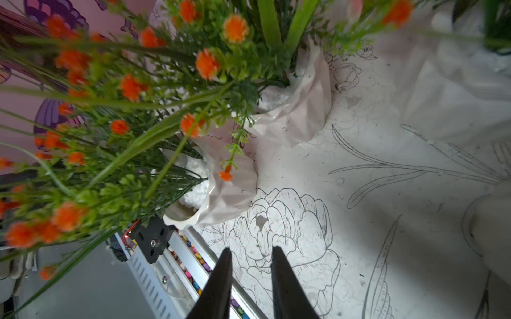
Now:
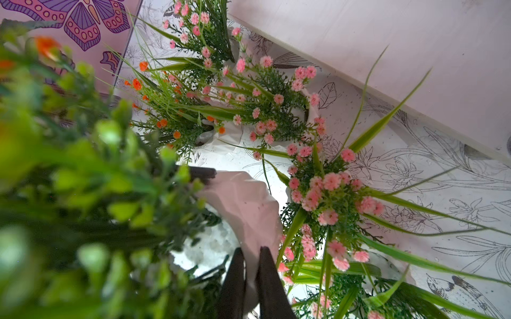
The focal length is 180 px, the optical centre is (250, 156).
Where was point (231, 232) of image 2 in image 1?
moved
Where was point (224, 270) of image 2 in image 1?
moved
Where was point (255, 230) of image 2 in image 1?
moved
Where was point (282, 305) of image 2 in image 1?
on the gripper
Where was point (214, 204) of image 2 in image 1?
moved
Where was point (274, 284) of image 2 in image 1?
on the gripper
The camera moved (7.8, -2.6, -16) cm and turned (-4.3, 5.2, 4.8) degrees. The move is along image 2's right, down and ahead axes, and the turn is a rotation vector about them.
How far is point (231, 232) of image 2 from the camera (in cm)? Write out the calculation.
In image 1: it moved, so can't triangulate
Depth by eye ≈ 9.5 cm
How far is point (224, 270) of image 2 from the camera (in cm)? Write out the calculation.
In image 1: it moved, so can't triangulate
Depth by eye ≈ 9.2 cm
